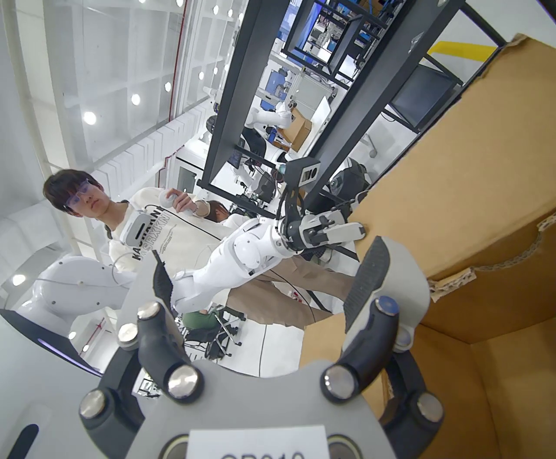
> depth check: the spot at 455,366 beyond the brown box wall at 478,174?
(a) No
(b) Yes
b
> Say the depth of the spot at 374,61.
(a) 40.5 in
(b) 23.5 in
b
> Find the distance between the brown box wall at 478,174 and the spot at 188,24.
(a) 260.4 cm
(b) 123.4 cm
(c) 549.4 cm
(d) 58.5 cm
c
